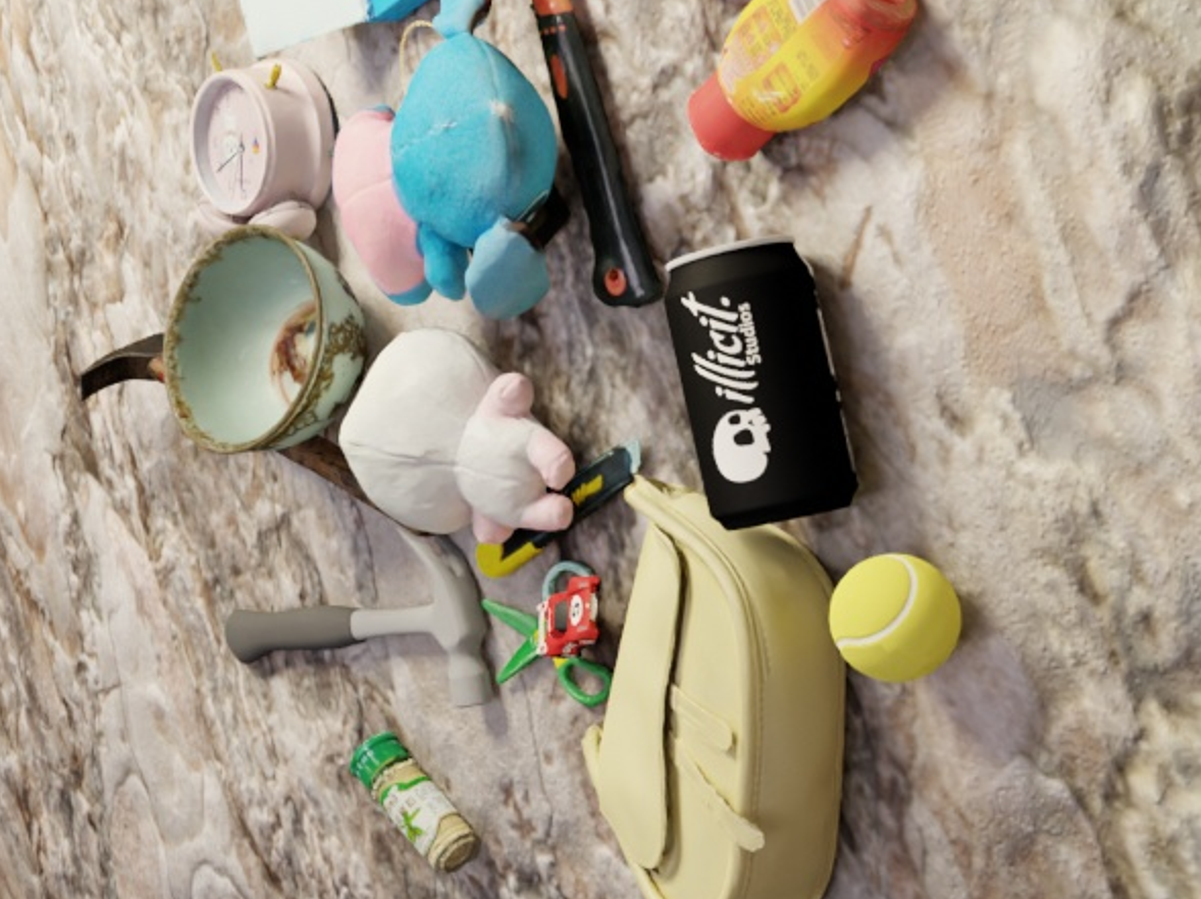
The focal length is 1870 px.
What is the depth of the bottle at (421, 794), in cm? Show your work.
Endpoints: (364, 741), (465, 863)
Real size ≈ 11.1 cm
Size in pixels = √((465 - 364)² + (863 - 741)²) = 158 px
Distance from the camera = focal length × real size / size in pixels = 1870 × 11.1 / 158 = 131.4 cm
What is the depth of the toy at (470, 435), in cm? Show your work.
Endpoints: (341, 446), (569, 448)
Real size ≈ 14.4 cm
Size in pixels = √((569 - 341)² + (448 - 446)²) = 228 px
Distance from the camera = focal length × real size / size in pixels = 1870 × 14.4 / 228 = 118.1 cm
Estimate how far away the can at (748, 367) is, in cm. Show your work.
Endpoints: (729, 245), (789, 520)
Real size ≈ 15.0 cm
Size in pixels = √((789 - 729)² + (520 - 245)²) = 281 px
Distance from the camera = focal length × real size / size in pixels = 1870 × 15.0 / 281 = 99.8 cm
